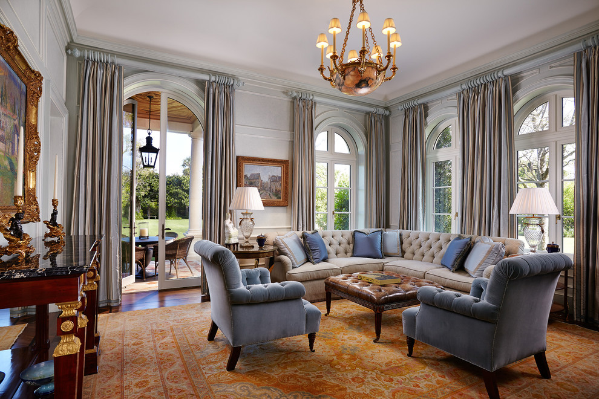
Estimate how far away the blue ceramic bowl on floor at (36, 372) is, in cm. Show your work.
Edges: (20, 378), (54, 369)
Actual size ≈ 19.5 cm
Apparent size = √((54 − 20)² + (378 − 369)²) = 35 px
Focal length ≈ 350 px
Depth = focal length × actual size ÷ apparent size = 350 × 19.5 ÷ 35 = 195.0 cm
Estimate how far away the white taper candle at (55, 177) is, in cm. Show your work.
Edges: (55, 155), (54, 199)
Actual size ≈ 30.3 cm
Apparent size = √((55 − 54)² + (199 − 155)²) = 44 px
Depth = focal length × actual size ÷ apparent size = 350 × 30.3 ÷ 44 = 241.0 cm
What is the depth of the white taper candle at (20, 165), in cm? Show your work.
Edges: (22, 126), (18, 196)
Actual size ≈ 35.2 cm
Apparent size = √((22 − 18)² + (196 − 126)²) = 70 px
Depth = focal length × actual size ÷ apparent size = 350 × 35.2 ÷ 70 = 176.0 cm
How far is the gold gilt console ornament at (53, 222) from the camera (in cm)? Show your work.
Edges: (53, 198), (53, 238)
Actual size ≈ 26.3 cm
Apparent size = 238 − 198 = 40 px
Depth = focal length × actual size ÷ apparent size = 350 × 26.3 ÷ 40 = 230.1 cm
